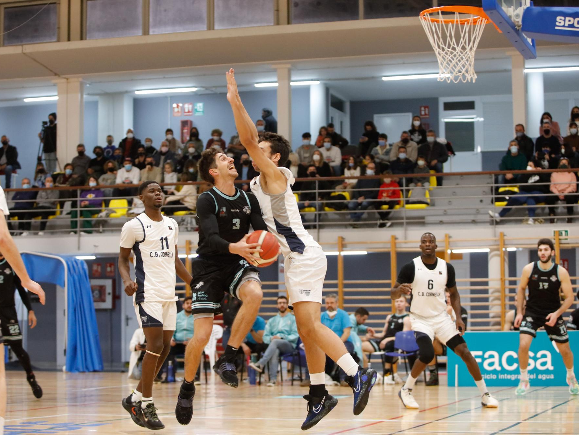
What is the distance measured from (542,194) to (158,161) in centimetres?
938

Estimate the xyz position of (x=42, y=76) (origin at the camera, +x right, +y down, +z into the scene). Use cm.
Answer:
(-645, -368, 1974)

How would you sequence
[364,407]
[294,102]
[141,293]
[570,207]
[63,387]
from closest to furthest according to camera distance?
[364,407] → [141,293] → [63,387] → [570,207] → [294,102]

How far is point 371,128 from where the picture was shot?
1842cm

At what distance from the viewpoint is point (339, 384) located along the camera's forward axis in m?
12.3

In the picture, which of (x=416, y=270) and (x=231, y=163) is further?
(x=416, y=270)

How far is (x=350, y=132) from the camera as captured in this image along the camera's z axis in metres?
23.9

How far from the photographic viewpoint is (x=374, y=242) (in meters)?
15.5

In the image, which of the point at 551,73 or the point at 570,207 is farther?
the point at 551,73

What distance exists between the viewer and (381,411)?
8.26m

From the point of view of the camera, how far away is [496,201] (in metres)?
16.0

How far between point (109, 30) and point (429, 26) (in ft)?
26.5

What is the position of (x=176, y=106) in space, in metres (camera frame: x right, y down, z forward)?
(-3.49, -3.44, 23.38)

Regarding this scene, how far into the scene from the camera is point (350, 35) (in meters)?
16.6

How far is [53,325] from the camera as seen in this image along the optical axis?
19431 millimetres

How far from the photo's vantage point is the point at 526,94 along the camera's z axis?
1941cm

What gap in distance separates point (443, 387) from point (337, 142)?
807cm

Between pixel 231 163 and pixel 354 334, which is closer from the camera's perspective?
pixel 231 163

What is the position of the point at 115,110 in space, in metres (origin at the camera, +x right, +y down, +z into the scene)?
(-5.18, -3.18, 22.57)

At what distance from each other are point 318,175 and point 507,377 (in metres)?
6.72

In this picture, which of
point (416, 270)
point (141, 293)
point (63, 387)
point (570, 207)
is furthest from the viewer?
point (570, 207)

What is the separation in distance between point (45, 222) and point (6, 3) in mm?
5665

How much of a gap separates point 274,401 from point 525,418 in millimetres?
3525
